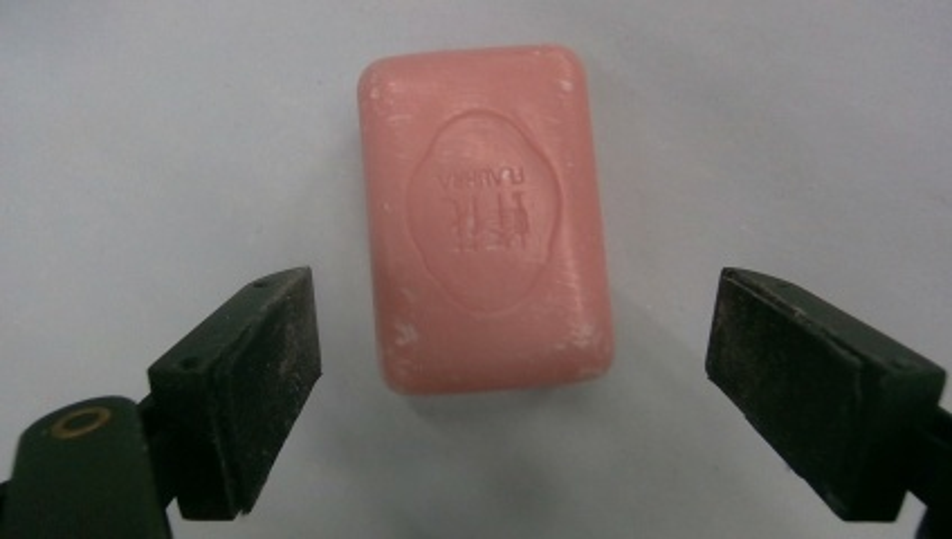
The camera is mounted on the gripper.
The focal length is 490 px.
Prompt: Quick check: the pink soap bar wider than 20 millimetres?
Response: Yep

Prompt: Compute the depth of the pink soap bar in camera coordinates. Roughly is fine. Write numbers in words.
Response: One hundred four millimetres

Prompt: What's the end-to-end length of the pink soap bar? Roughly is fine. Write numbers in words.
Response: Seventy-four millimetres

